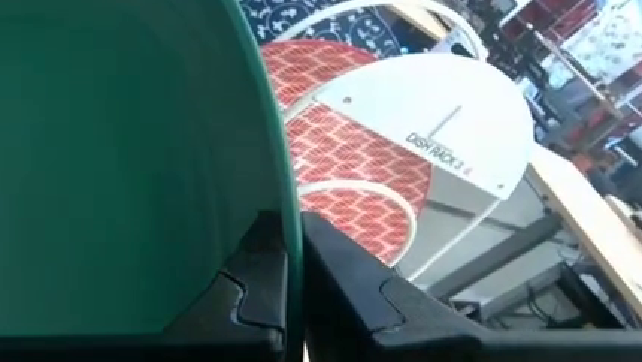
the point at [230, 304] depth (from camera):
2.6 in.
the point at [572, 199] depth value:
71.5 in.
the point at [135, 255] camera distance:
5.3 in.
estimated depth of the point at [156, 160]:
5.2 in.
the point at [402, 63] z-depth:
9.6 in.
